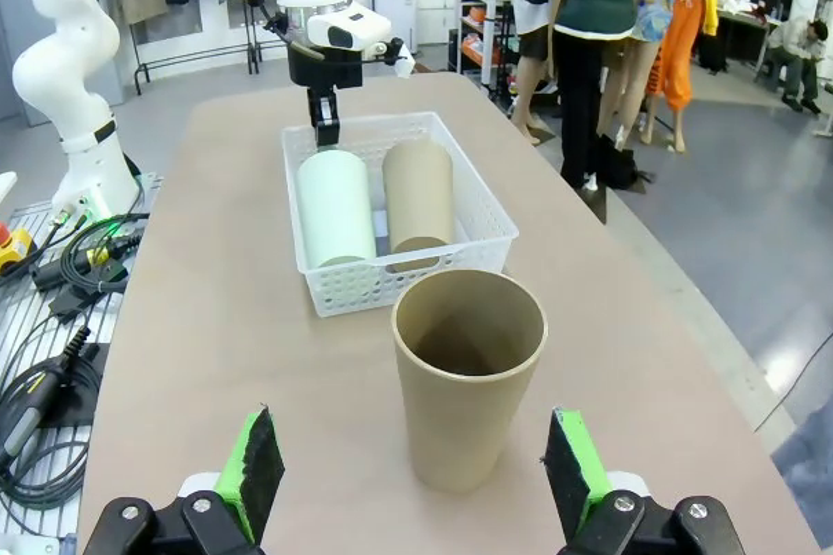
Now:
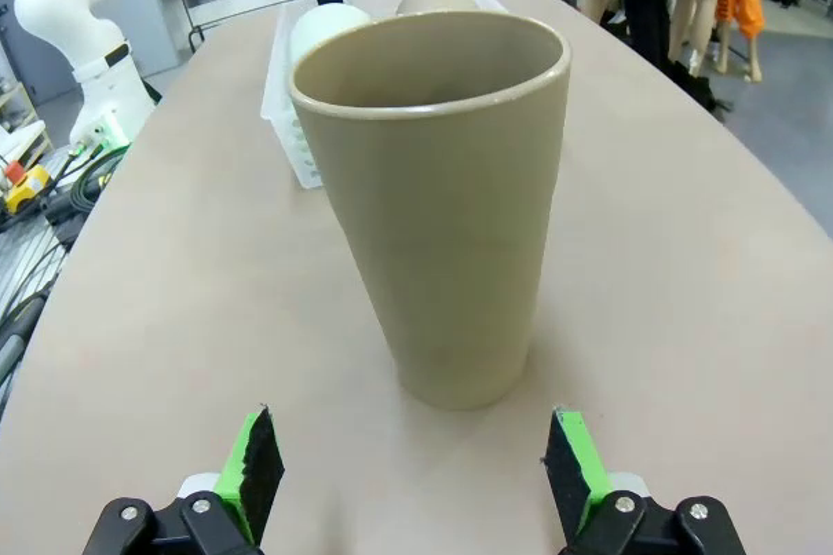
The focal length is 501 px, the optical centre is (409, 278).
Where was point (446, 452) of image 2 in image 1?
[451, 519]
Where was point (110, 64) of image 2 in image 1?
[99, 139]
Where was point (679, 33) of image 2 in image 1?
[609, 107]
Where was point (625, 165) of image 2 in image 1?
[561, 306]
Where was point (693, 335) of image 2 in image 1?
[603, 439]
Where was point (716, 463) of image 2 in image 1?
hidden
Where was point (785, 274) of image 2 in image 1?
[671, 392]
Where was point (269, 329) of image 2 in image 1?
[315, 436]
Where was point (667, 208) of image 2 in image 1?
[589, 343]
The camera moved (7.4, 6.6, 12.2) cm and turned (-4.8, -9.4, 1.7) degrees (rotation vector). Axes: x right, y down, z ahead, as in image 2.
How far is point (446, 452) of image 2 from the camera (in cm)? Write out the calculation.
Match in image 1: (451, 519)
Lens distortion: too large to triangulate
Depth ≈ 21.7 cm
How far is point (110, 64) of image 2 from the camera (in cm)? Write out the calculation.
Match in image 1: (99, 139)
Lens distortion: too large to triangulate
Depth ≈ 69.3 cm
